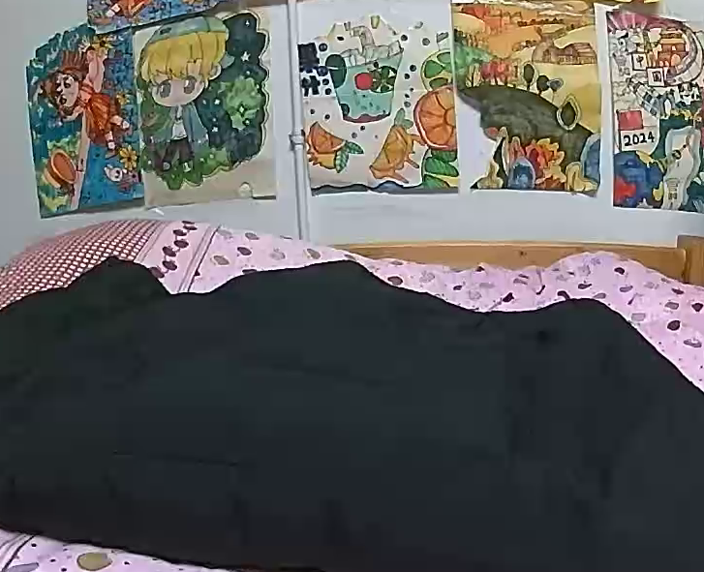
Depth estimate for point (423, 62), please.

98.1 centimeters.

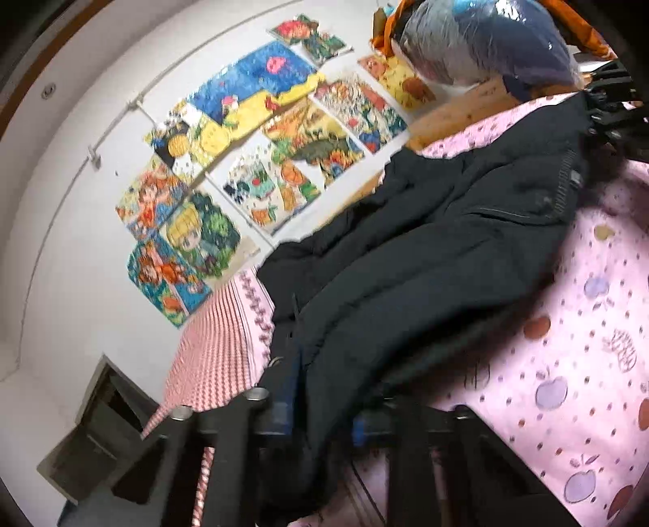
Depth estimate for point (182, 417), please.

6.3 centimeters.

